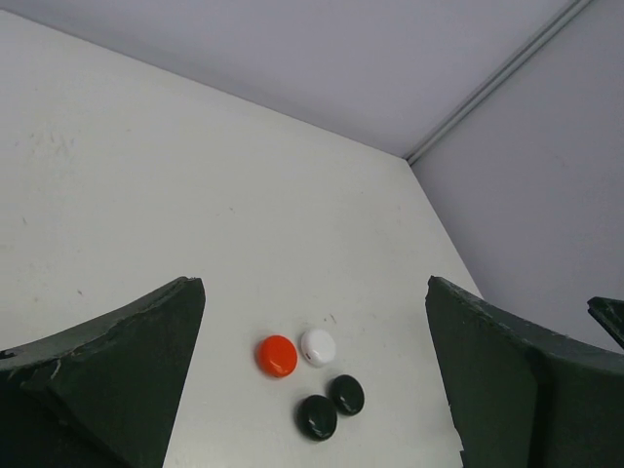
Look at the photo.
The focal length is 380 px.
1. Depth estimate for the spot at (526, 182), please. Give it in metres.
The spot at (526, 182) sits about 0.869 m away.
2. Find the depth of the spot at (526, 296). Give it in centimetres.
Estimated at 84.1 cm.
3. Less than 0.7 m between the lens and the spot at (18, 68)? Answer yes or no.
yes
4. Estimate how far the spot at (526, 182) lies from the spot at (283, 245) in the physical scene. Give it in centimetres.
I'd say 62.3 cm.
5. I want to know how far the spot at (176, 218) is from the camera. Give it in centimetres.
About 48.7 cm.
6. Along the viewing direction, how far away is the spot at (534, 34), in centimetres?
Its depth is about 86.0 cm.
